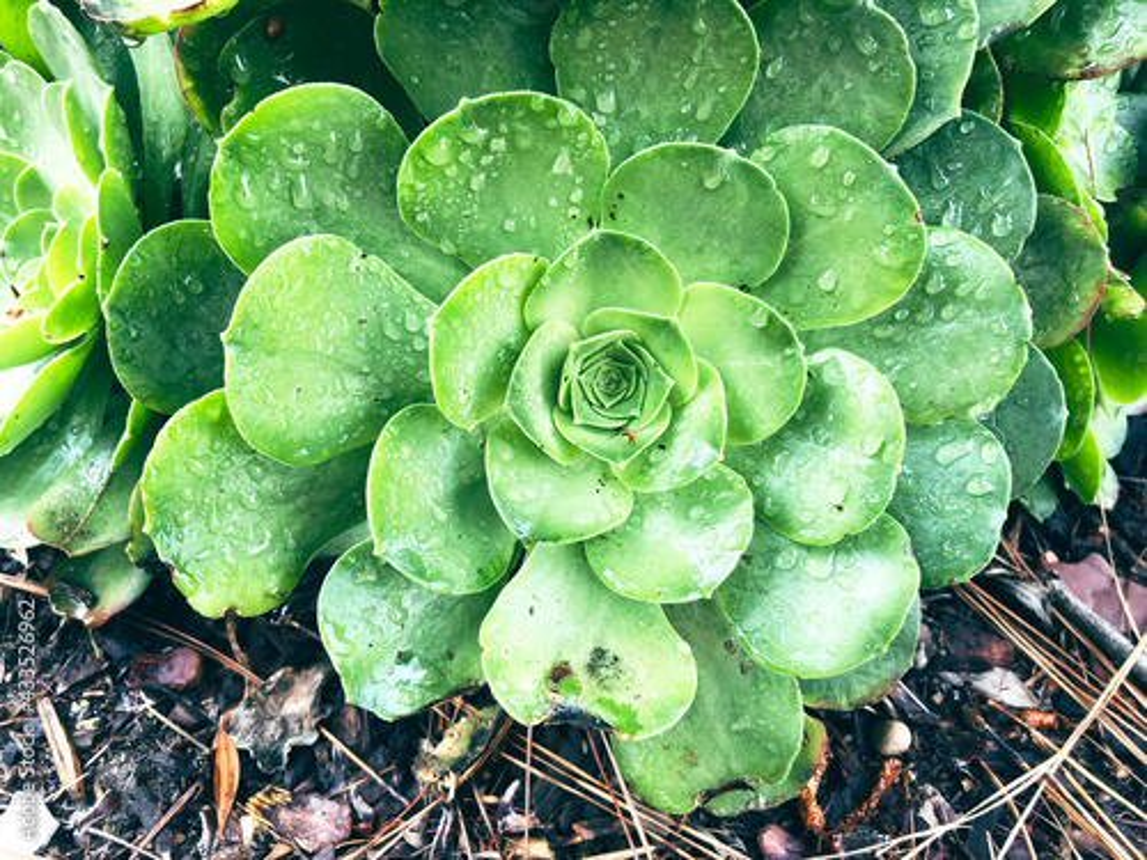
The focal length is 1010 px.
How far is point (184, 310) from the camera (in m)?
0.247
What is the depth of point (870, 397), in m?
0.237
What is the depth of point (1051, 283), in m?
0.271
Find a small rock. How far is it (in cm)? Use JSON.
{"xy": [170, 668], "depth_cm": 30.1}
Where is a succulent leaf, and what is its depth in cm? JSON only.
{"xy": [320, 184], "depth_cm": 23.3}
